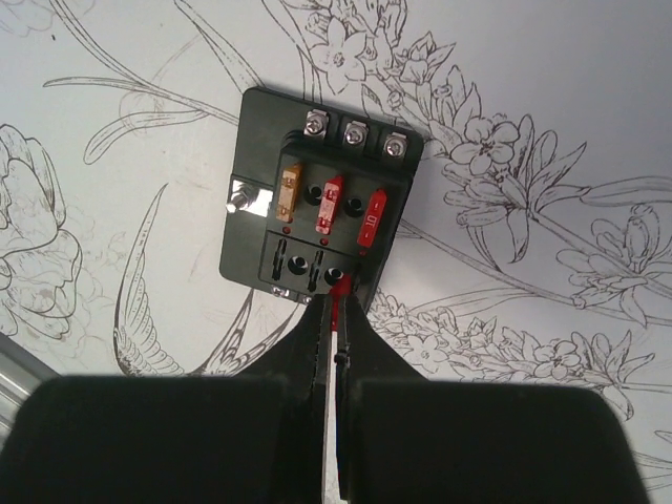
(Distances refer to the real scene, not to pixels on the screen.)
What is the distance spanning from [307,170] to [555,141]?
89mm

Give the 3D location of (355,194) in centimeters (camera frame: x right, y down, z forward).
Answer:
(0.6, -2.1, 14.9)

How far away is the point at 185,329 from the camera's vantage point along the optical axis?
0.216 metres

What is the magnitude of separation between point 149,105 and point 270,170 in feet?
0.193

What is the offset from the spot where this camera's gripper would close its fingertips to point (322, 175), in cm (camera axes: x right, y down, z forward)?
(0.0, -4.6, -0.1)

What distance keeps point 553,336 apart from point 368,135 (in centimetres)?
11.7

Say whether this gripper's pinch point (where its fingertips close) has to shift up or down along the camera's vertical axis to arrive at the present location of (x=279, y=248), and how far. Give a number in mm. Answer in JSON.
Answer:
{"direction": "up", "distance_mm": 20}

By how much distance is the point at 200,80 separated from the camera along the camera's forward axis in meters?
0.160

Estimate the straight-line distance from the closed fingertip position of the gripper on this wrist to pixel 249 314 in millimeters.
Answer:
68

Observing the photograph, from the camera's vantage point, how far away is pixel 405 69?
0.145 m

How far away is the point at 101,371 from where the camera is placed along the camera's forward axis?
0.796 feet

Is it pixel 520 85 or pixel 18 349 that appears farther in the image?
pixel 18 349

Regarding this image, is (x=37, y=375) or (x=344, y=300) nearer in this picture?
(x=344, y=300)

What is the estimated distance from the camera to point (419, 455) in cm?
3.1

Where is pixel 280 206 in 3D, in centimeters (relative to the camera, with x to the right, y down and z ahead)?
(-2.1, -1.8, 15.1)

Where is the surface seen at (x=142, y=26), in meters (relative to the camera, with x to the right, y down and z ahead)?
(-0.075, -0.087, 0.156)

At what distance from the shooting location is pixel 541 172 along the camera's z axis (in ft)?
0.494

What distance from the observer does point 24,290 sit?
22.7cm

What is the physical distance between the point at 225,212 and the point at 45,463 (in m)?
0.158

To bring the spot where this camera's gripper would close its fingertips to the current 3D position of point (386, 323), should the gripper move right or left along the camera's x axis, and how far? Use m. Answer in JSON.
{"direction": "right", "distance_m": 0.028}

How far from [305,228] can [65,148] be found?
119 mm

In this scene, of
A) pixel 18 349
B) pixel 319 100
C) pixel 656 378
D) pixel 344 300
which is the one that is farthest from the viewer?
pixel 18 349

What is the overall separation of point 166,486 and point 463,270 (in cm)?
15.7

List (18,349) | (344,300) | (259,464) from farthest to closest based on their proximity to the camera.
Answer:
(18,349) > (344,300) > (259,464)

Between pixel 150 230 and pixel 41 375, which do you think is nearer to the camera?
pixel 150 230

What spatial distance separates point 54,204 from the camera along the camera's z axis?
0.198 metres

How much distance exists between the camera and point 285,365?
3.25 inches
